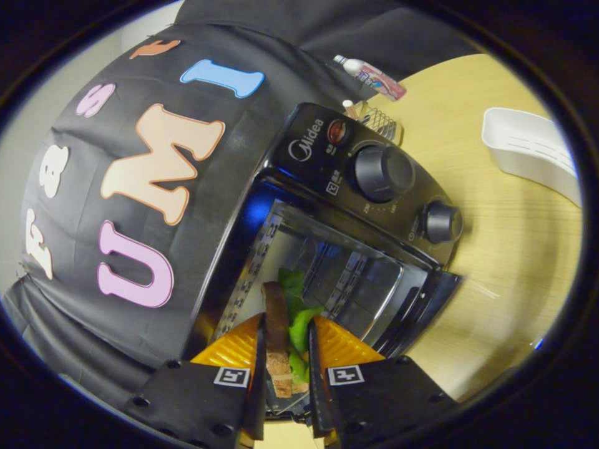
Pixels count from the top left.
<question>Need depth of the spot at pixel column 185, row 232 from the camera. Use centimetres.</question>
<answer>52.4 cm.</answer>
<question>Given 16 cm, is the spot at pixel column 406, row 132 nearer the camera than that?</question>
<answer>No.</answer>
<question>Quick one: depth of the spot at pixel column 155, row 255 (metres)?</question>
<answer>0.496 m.</answer>
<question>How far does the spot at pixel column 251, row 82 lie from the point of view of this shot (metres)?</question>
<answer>0.553 m.</answer>
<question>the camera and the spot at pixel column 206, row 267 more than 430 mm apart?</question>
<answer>Yes.</answer>
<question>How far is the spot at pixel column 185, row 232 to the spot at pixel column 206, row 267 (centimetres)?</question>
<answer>13.5 cm.</answer>
